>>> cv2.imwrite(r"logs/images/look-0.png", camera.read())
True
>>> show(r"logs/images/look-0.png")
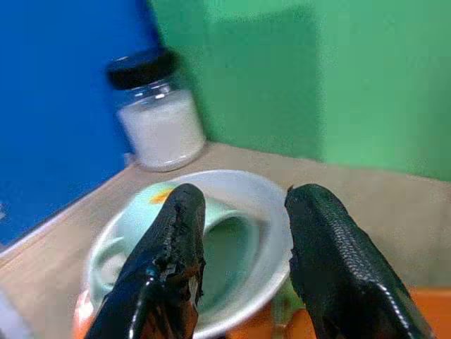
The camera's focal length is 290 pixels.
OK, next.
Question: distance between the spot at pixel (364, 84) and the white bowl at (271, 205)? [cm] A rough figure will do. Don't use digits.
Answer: Fifteen centimetres

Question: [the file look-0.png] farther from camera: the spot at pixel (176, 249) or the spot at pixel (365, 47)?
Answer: The spot at pixel (365, 47)

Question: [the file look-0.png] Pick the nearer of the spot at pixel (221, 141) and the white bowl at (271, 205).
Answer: The white bowl at (271, 205)

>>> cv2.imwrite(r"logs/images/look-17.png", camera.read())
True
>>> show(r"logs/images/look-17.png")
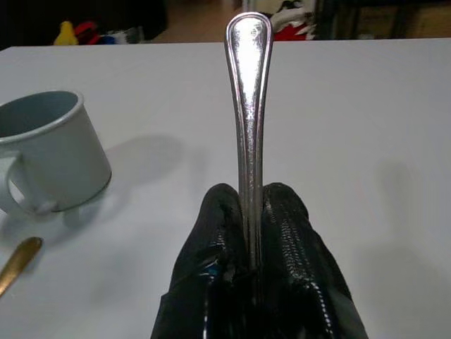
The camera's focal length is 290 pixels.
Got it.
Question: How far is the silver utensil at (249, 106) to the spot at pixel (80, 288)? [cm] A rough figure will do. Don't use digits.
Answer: Nineteen centimetres

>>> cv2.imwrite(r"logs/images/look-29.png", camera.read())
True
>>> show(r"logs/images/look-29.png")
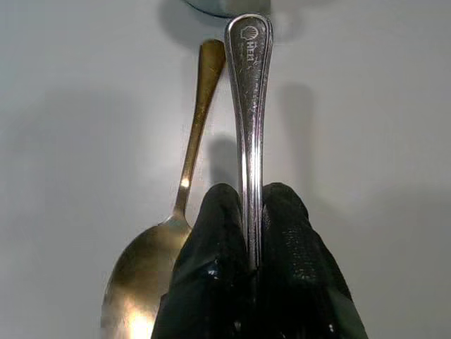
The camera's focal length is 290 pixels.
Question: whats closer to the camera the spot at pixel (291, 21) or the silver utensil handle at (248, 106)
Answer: The silver utensil handle at (248, 106)

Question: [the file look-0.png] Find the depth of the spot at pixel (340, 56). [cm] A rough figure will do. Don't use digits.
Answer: Twenty-eight centimetres

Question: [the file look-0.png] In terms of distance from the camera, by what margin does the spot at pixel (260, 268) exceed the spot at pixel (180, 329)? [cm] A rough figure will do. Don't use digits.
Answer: Fifteen centimetres

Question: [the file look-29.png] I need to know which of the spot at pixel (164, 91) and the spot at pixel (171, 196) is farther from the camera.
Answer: The spot at pixel (164, 91)

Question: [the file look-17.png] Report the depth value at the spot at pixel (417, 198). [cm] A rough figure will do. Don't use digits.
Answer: Twenty-four centimetres

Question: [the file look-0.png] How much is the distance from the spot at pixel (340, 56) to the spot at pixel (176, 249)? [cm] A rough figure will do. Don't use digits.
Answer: Twenty-seven centimetres

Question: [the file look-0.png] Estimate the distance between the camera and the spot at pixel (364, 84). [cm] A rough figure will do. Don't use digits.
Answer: Twenty-eight centimetres

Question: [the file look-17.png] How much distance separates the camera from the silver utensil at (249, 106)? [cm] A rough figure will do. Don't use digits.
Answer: Ten centimetres

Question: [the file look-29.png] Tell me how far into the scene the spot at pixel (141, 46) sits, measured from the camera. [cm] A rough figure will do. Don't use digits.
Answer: Eighteen centimetres

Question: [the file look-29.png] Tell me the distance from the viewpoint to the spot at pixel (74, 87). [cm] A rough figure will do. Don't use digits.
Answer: Sixteen centimetres

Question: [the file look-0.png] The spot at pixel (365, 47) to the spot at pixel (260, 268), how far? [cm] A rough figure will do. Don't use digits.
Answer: Twenty-two centimetres

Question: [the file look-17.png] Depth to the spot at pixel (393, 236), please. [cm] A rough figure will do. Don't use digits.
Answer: Twenty-one centimetres

